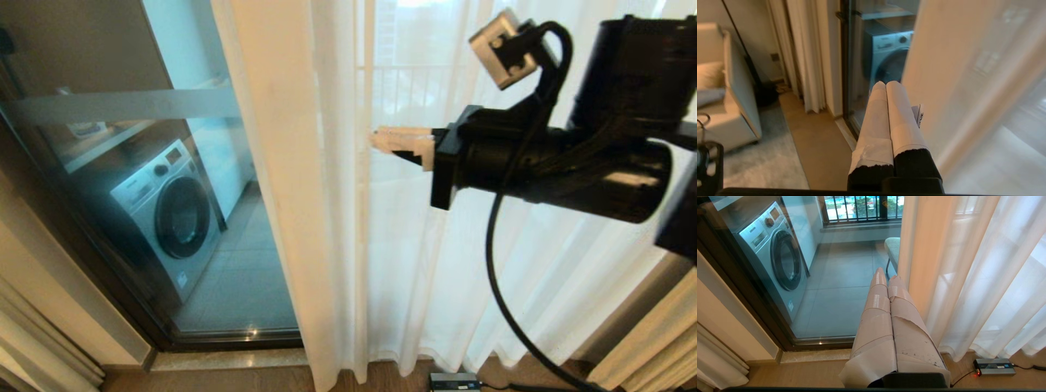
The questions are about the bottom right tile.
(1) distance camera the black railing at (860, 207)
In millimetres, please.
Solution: Looks like 659 mm.
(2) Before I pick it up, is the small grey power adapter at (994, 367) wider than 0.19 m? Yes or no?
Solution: no
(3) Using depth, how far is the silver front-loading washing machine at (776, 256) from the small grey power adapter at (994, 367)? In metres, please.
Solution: It comes to 1.459 m.
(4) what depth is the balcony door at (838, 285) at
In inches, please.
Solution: 37.1 in from the camera.
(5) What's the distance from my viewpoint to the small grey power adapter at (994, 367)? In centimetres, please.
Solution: 116.4 cm, roughly.
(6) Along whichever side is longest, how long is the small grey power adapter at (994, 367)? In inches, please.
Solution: Maybe 9.5 in.
